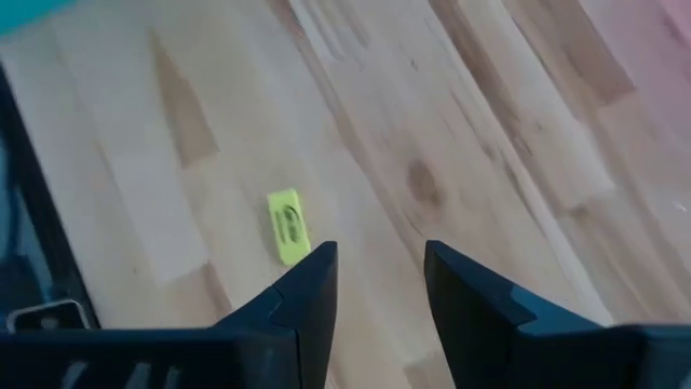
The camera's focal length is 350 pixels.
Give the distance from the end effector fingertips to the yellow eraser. 0.141 m
